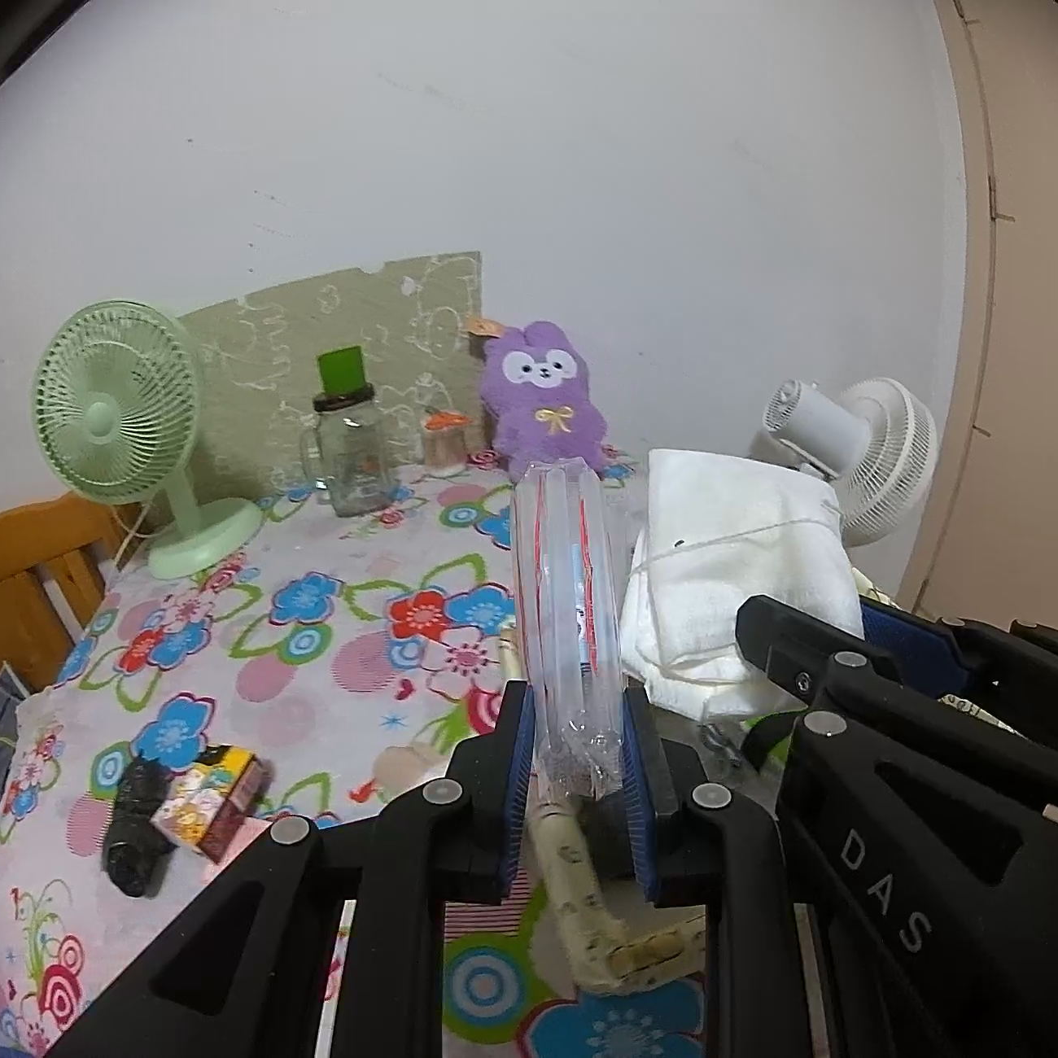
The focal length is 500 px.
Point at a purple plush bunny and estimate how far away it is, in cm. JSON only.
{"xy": [535, 376], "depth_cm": 56.6}
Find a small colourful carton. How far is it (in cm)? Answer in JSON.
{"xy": [210, 798], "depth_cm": 20.3}
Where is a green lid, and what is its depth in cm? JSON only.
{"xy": [342, 369], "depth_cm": 46.3}
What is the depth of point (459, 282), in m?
0.565
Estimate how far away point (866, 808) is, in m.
0.049
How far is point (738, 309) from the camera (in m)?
0.697
